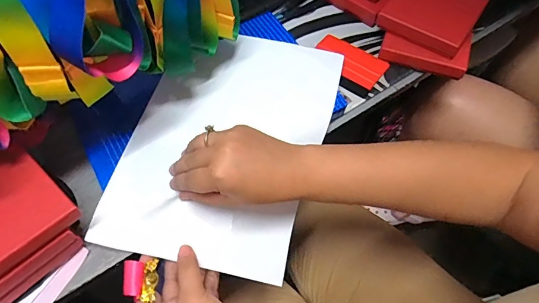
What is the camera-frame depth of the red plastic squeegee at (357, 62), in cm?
51.6
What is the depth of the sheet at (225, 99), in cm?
44.4
